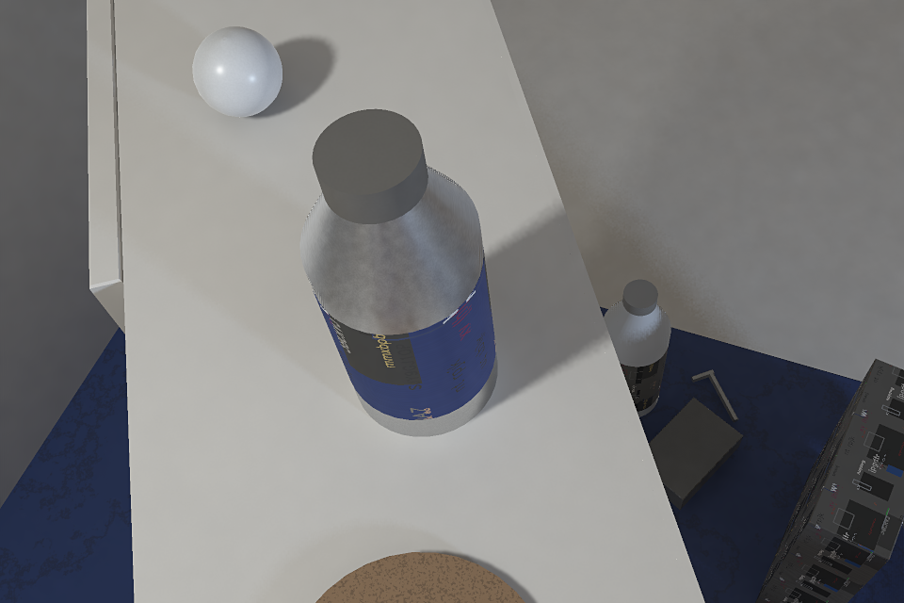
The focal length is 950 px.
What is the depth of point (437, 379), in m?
0.313
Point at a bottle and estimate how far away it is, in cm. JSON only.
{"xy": [640, 341], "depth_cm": 85.7}
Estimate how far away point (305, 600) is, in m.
0.322
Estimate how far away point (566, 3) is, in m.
2.473
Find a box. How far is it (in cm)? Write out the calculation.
Pixel: (692, 450)
Endpoints: (663, 428), (712, 474)
Size in pixels = √((712 - 663)² + (474 - 428)²) = 67 px
Actual size ≈ 6.4 cm
Depth = focal length × actual size / size in pixels = 950 × 6.4 / 67 = 90.7 cm
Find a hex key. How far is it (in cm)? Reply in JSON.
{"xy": [718, 390], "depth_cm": 98.0}
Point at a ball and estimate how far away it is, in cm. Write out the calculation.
Pixel: (237, 72)
Endpoints: (237, 26), (237, 116)
Size in pixels = 116 - 26 = 90 px
Actual size ≈ 3.8 cm
Depth = focal length × actual size / size in pixels = 950 × 3.8 / 90 = 40.1 cm
